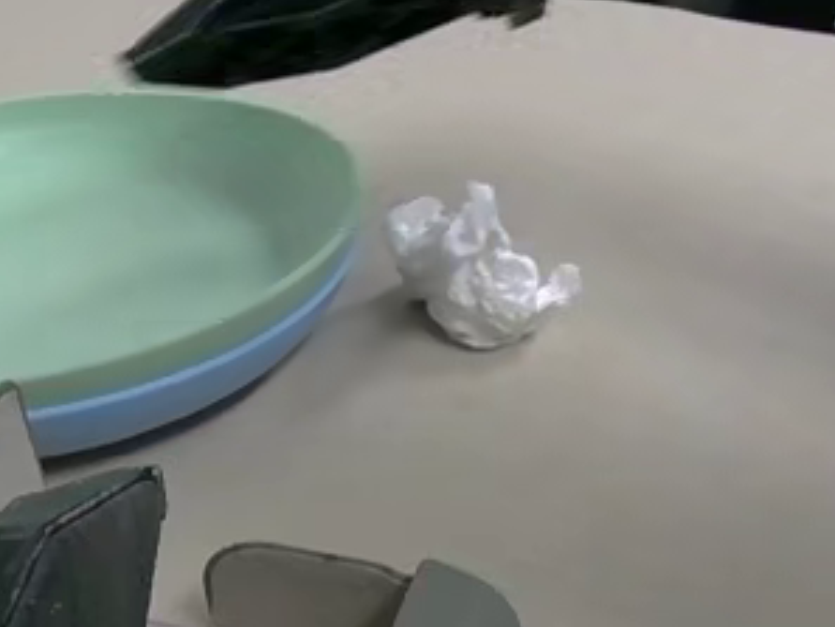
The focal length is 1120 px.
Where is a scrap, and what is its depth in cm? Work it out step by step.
Location: (479, 262)
Opposite edges: (427, 310), (507, 230)
Size in pixels = √((507 − 427)² + (310 − 230)²) = 113 px
Real size ≈ 3.3 cm
Depth = focal length × real size / size in pixels = 1120 × 3.3 / 113 = 32.7 cm
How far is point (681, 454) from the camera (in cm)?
25.8
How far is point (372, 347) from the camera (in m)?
0.291
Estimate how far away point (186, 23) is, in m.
0.206
